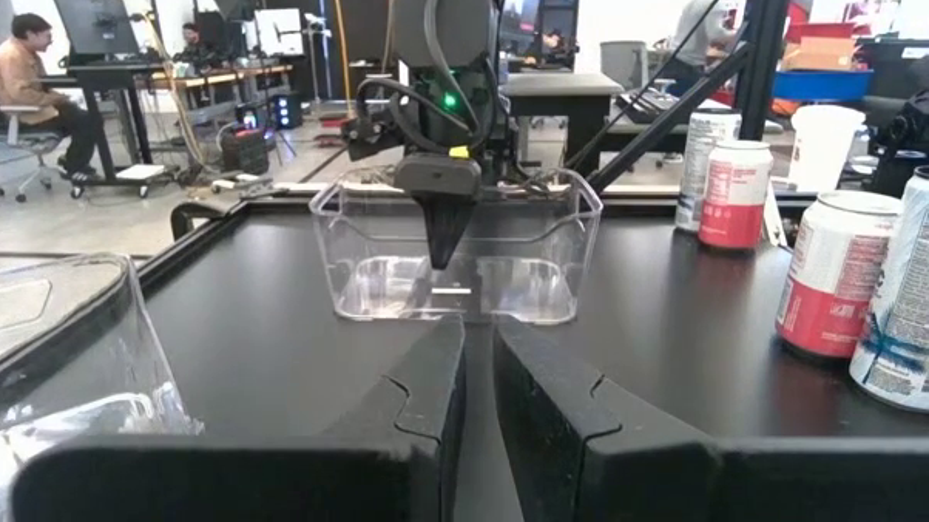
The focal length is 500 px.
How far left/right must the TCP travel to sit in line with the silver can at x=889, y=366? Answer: 12.6 in to the right
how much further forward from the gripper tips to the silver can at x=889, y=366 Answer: About 8.5 in
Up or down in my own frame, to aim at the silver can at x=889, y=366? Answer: Down
